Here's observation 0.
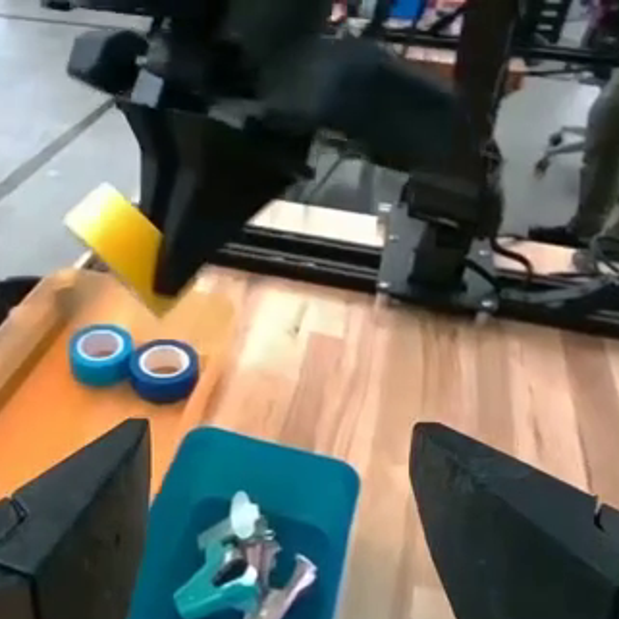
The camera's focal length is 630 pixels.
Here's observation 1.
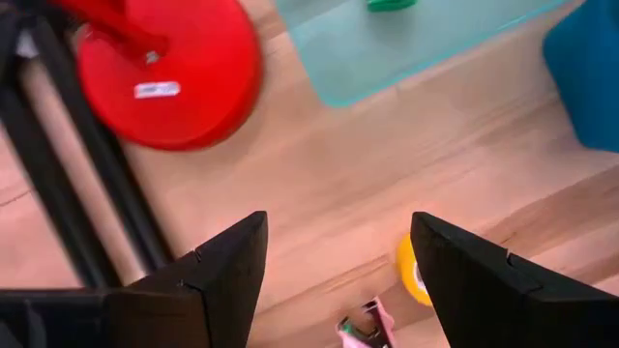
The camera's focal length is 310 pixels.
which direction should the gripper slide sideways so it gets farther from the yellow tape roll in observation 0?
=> Right.
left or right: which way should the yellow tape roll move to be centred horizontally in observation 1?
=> Left.
